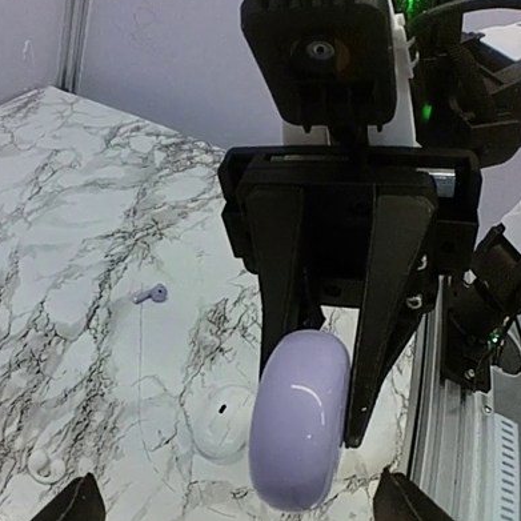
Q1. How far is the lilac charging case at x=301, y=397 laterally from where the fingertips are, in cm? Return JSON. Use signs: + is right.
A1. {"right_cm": 1.5}

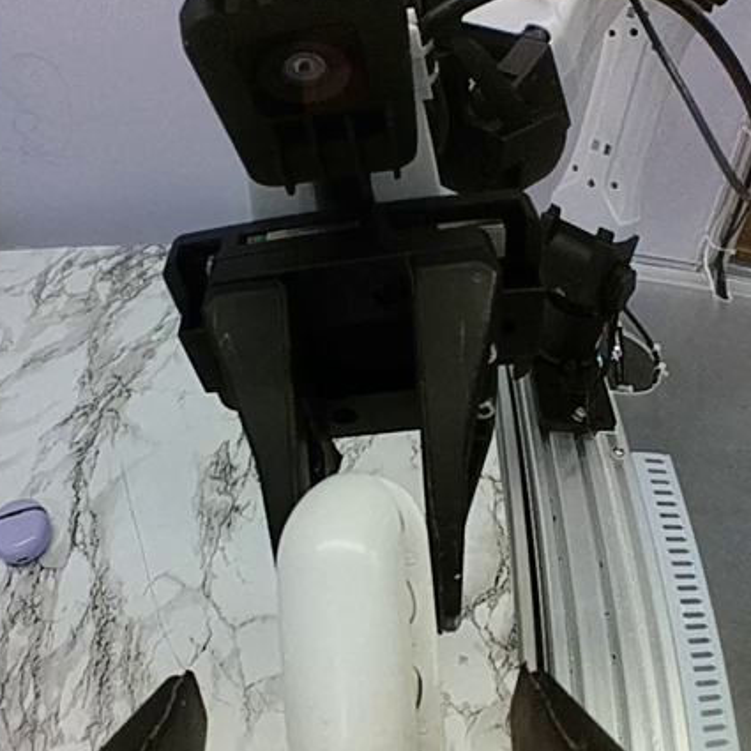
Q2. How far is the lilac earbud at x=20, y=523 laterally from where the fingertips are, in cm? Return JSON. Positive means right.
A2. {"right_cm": -23.8}

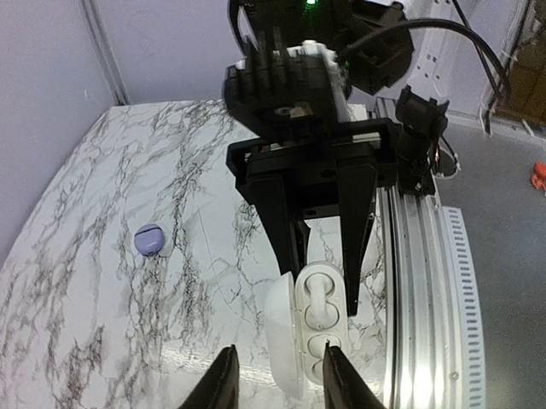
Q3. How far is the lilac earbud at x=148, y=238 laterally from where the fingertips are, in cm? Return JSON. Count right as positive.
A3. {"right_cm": -19.6}

